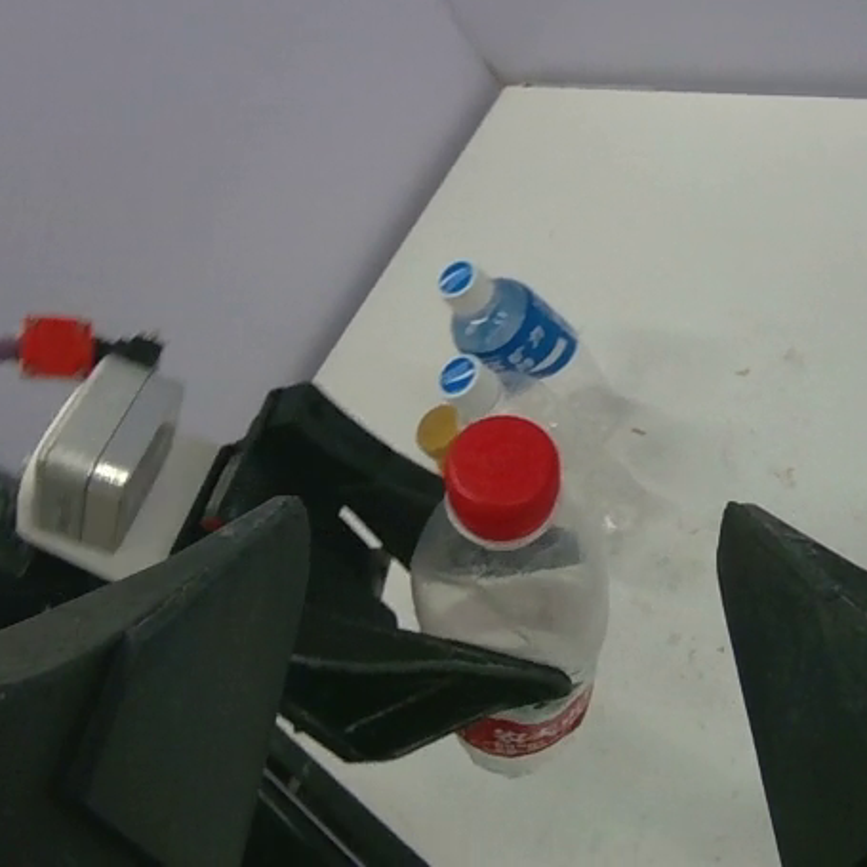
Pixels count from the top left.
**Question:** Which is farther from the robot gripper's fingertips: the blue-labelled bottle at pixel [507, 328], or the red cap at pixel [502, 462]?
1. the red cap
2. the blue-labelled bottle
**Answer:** 2. the blue-labelled bottle

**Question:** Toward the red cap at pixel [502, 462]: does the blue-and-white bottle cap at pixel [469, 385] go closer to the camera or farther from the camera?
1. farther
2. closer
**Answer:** 2. closer

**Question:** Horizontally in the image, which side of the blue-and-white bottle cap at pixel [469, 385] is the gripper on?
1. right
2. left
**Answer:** 1. right

